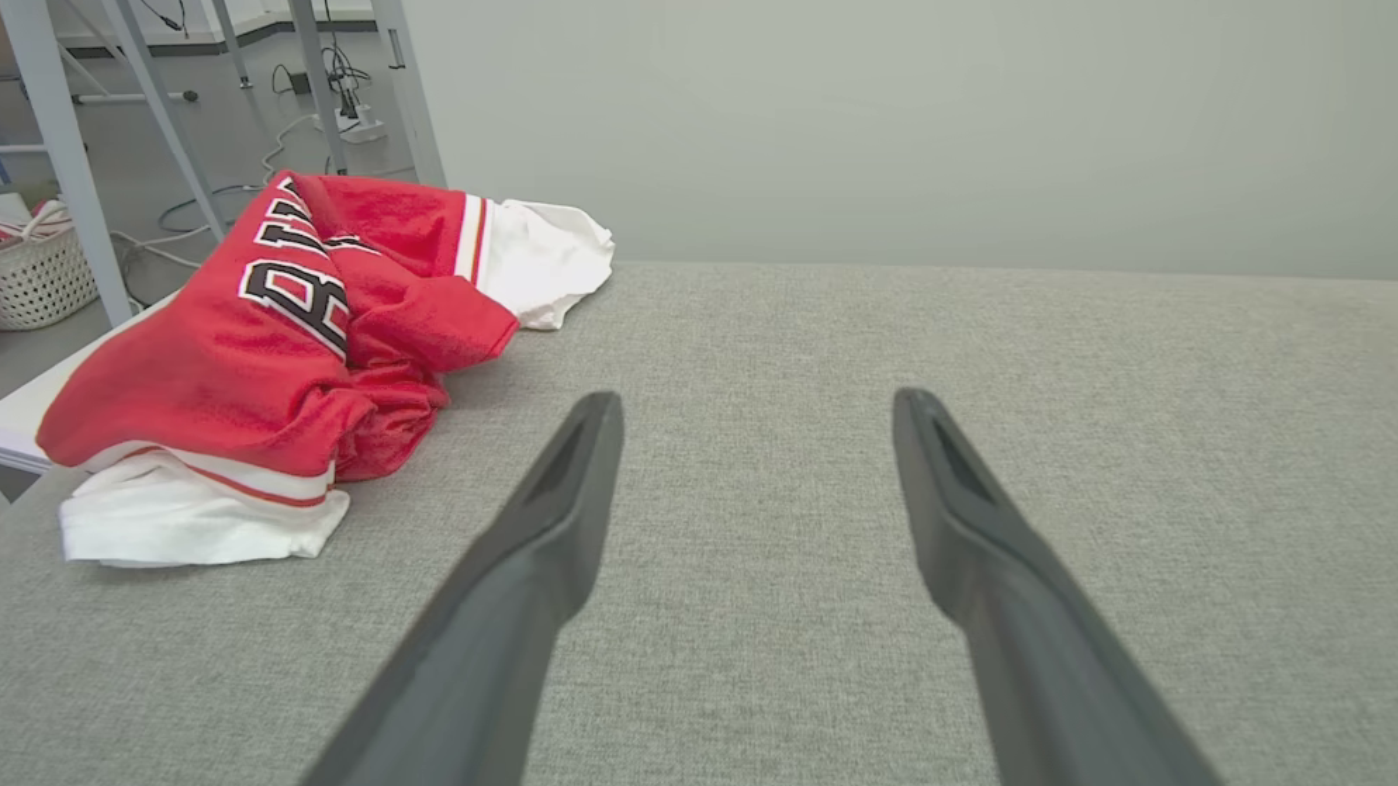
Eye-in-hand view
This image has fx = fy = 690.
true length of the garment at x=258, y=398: 24.4cm
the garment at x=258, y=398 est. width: 10.9cm
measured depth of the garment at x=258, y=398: 24.4cm
